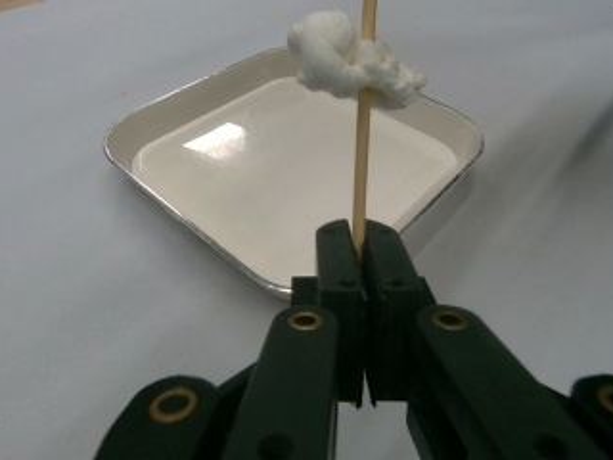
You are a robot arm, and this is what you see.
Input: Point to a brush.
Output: Not in frame
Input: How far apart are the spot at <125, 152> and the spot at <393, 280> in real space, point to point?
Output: Approximately 17.6 cm
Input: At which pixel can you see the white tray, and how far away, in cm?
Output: <192, 192>, 20.2 cm
